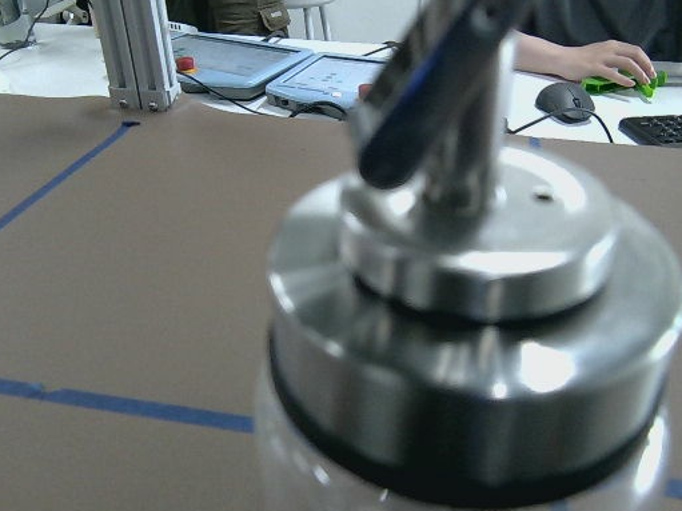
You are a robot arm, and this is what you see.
Q: What's the camera's distance to pixel 120,51? (in centimeters) Answer in JSON.
A: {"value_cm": 63.7}
Q: Could you work out the distance between pixel 7,288 and pixel 236,187? (in centimeters) Answer in JSON.
A: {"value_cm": 20.3}
Q: Based on this photo, what's the distance between pixel 90,464 and pixel 16,510? (in centimeters) Answer in JSON.
A: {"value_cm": 3.4}
Q: Which is farther out, pixel 90,464 or pixel 276,328? Answer in JSON.
A: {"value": "pixel 90,464"}
Q: Relative to the camera, is pixel 236,187 farther off than pixel 7,288? Answer in JSON.
A: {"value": true}
